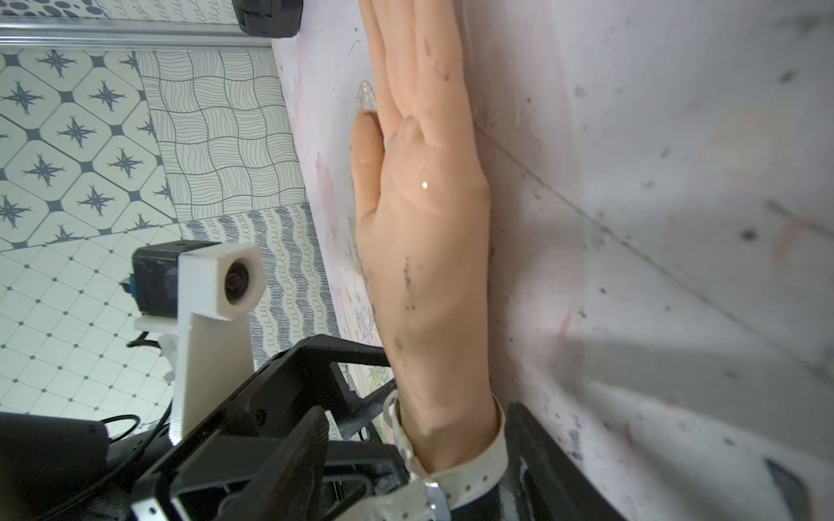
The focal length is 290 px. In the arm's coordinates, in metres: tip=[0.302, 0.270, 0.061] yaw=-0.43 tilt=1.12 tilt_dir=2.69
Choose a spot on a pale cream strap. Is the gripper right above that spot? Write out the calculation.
Pale cream strap: pixel (464, 482)
Where the gripper would land: (465, 398)
Error right in the image ≈ 0.011 m
Error up in the image ≈ -0.024 m
Image right, in the arm's axes = (cos(yaw), sin(yaw)) = (cos(-0.43), sin(-0.43)) = (0.909, -0.417)
Image up, in the arm's axes = (-sin(yaw), cos(yaw)) = (0.417, 0.909)
Move = error right · image right + error up · image up = 0.011 · (0.909, -0.417) + (-0.024) · (0.417, 0.909) = (0.000, -0.026) m
Goal = tip + move = (0.302, 0.270) + (0.000, -0.026) = (0.302, 0.244) m
Length of the move = √(0.000² + (-0.026)²) = 0.026 m
Lined up (within 0.02 m)? 0.026 ≥ 0.02, so no
